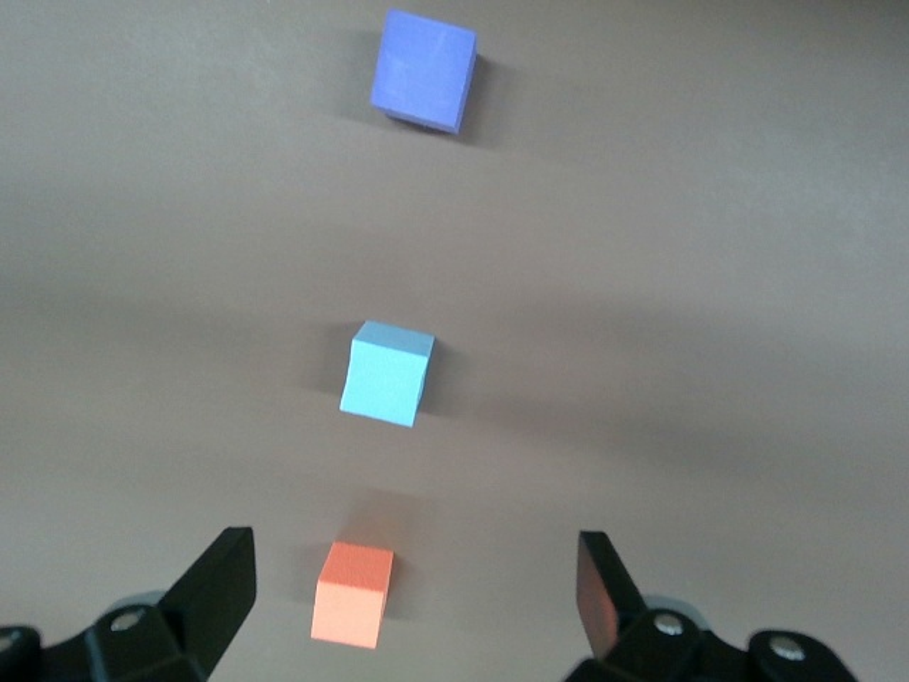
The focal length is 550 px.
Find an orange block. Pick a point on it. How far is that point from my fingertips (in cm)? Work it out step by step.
Where the fingertips would meet: pixel (422, 543), depth ≈ 16.4 cm
Orange block: pixel (351, 590), depth ≈ 48.6 cm
Ahead = object depth - fingertip depth = 48.6 - 16.4 = 32.2 cm
Right of the fingertips ≈ -8.4 cm
Down from the fingertips ≈ 16.0 cm
Distance = √(ahead² + right² + down²) = √(32.2² + (-8.4)² + 16.0²) = 36.9 cm
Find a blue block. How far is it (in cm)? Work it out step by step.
Location: (428, 56)
Edges: (378, 61), (469, 81)
Span in pixels = √((469 - 378)² + (81 - 61)²) = 93 px
Physical span ≈ 6.2 cm
Distance = focal length × physical span / span in pixels = 550 × 6.2 / 93 = 36.7 cm
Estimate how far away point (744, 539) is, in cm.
52.5
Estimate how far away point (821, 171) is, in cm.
43.2
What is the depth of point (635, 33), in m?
0.41
